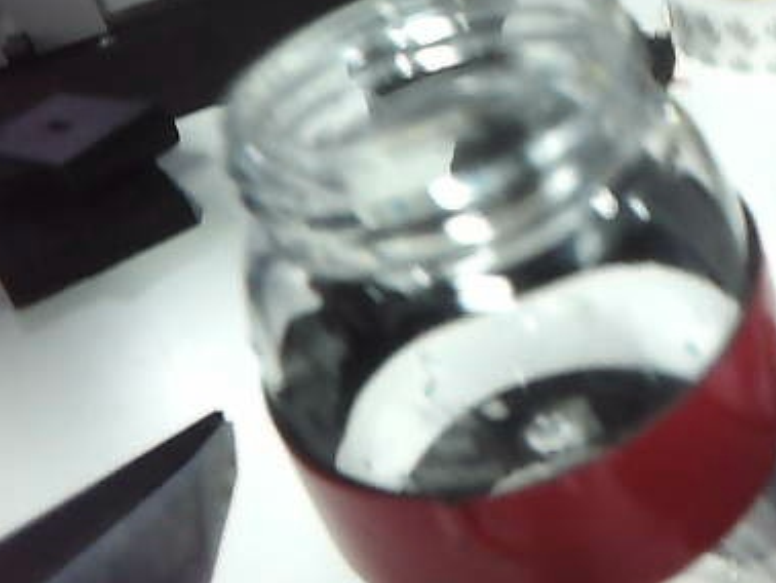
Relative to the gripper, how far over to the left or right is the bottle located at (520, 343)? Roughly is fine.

Maybe 1 cm to the right.

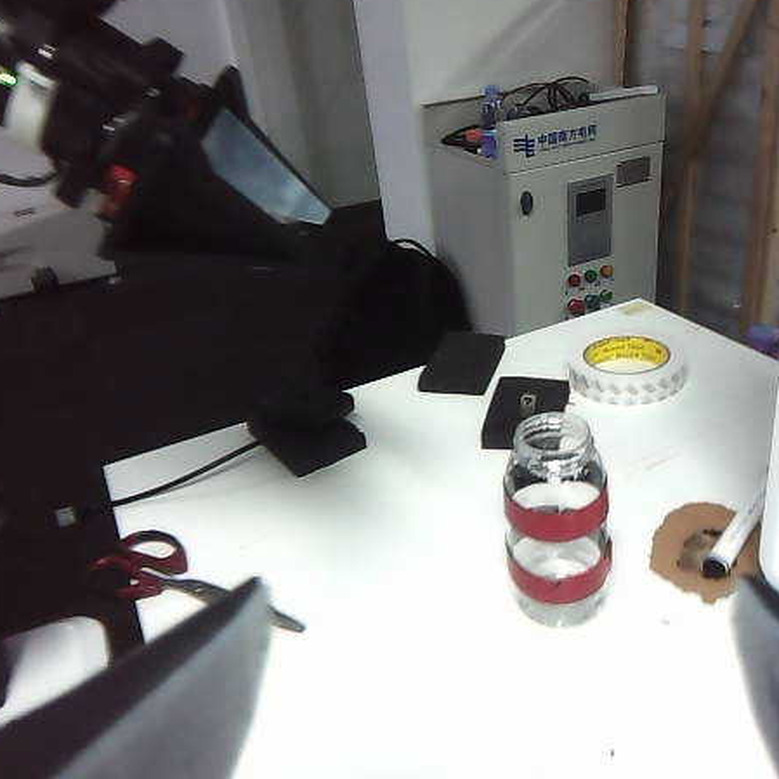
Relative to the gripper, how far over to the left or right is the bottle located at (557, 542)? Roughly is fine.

Maybe 4 cm to the right.

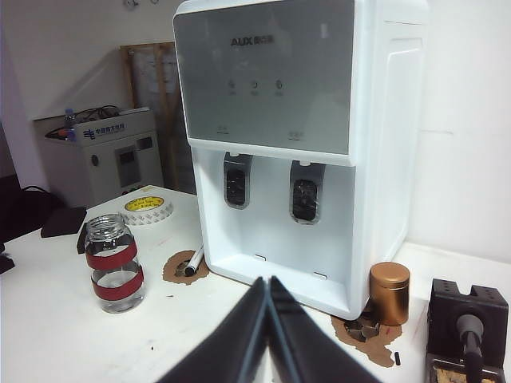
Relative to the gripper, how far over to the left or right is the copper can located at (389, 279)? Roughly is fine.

Maybe 16 cm to the right.

